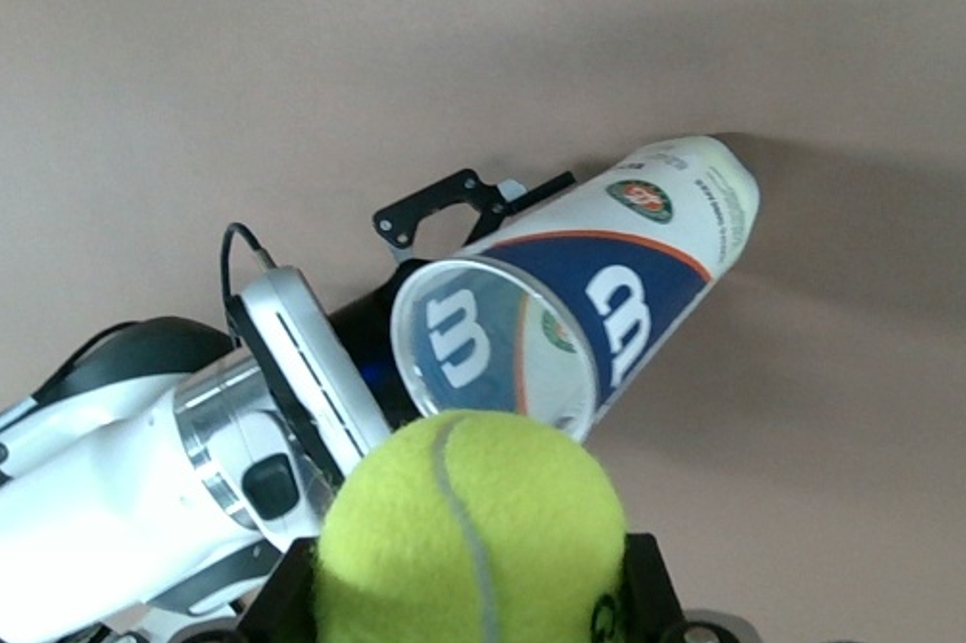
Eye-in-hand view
distance the tennis ball near (x=473, y=540) to the can near (x=529, y=334): 19.5 centimetres.
the can near (x=529, y=334) breadth: 6.9 centimetres.
